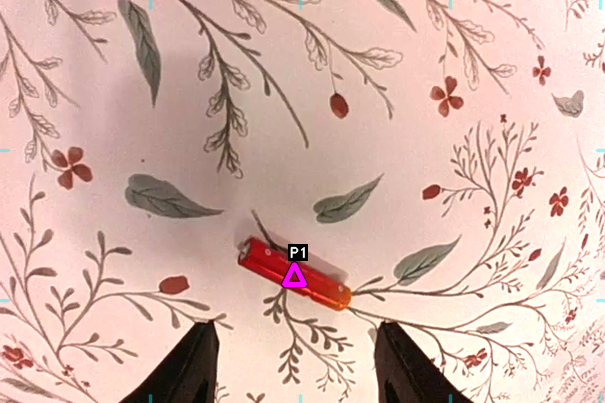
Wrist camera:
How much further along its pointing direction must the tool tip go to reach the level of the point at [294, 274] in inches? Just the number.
1.0

